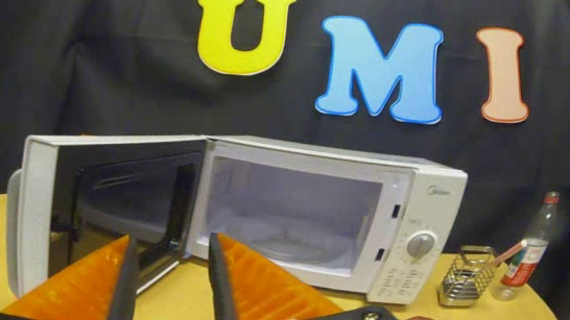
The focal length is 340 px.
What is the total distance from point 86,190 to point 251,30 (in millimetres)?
839

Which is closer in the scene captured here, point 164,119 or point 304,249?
point 304,249

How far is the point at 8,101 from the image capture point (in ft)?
2.523

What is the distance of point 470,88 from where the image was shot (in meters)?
0.822

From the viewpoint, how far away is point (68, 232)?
0.205m

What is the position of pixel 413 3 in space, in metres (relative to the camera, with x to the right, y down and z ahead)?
(0.407, -0.473, 0.844)

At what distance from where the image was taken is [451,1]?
2.710ft

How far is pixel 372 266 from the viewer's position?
17.31 inches

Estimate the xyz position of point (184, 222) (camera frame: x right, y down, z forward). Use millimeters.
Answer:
(-143, 110, 488)

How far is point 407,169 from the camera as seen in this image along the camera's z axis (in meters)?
0.423

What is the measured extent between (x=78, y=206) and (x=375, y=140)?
760mm

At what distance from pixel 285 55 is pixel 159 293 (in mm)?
749

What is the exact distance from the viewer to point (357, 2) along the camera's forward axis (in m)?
0.871

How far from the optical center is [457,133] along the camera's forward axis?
0.828m

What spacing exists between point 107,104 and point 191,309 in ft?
2.873

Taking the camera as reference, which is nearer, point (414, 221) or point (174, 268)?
point (414, 221)

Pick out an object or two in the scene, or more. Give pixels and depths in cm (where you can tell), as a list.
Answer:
- white box-shaped microwave [335,217]
- pale round turntable [307,249]: 60.3 cm
- wire mesh basket [469,275]
